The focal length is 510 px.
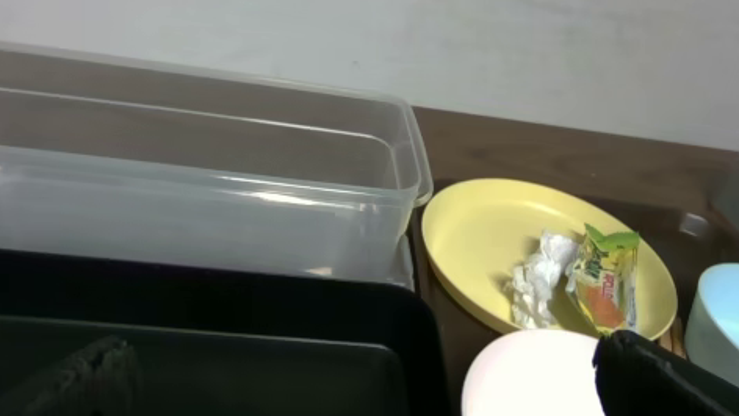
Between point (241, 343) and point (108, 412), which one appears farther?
point (241, 343)

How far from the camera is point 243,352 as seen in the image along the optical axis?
0.941 feet

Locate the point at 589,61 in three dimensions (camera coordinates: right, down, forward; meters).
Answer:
(0.258, -0.172, 0.588)

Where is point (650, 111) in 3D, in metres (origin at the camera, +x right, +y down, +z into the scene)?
(0.349, -0.120, 0.626)

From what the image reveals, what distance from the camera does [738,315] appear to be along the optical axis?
0.358m

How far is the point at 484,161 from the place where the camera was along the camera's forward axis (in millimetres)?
520

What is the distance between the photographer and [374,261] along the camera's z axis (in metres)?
0.301

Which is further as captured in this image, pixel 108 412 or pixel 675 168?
pixel 675 168

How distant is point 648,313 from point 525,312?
3.72 inches

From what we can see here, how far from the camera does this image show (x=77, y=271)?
0.273 metres

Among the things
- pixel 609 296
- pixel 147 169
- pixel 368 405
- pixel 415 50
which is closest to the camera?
pixel 147 169

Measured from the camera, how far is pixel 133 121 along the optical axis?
0.362 meters

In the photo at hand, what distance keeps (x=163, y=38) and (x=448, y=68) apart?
32.4 cm

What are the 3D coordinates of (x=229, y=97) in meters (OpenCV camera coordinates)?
(-0.099, -0.078, 0.356)

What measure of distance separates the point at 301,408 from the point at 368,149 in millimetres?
190

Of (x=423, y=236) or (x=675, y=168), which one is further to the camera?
(x=675, y=168)

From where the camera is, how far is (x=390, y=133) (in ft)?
1.183

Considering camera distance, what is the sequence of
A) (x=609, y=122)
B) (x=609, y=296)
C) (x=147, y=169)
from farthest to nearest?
(x=609, y=122) → (x=609, y=296) → (x=147, y=169)

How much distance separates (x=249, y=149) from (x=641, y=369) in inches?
13.09

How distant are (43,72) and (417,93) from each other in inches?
15.23

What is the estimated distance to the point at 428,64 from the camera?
58.3 cm

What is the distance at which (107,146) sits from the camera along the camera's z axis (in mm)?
373

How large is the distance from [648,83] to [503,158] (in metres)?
0.231
